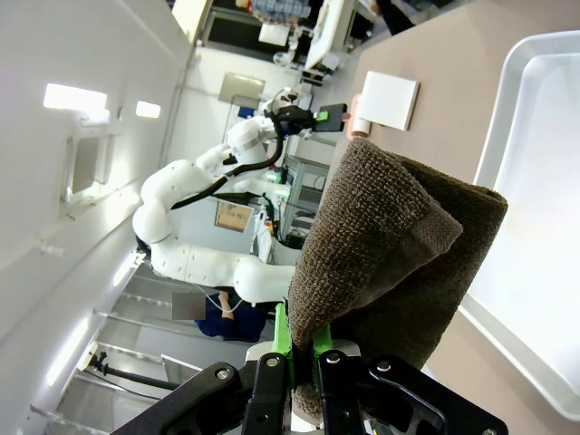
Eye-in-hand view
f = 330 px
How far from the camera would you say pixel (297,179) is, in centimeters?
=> 237.0 centimeters
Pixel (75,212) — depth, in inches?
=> 105.4 inches
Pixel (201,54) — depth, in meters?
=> 5.265 meters
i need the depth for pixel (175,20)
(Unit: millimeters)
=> 3983 millimeters
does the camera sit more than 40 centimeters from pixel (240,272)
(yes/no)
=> yes
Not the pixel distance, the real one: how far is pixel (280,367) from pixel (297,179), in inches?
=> 90.7 inches
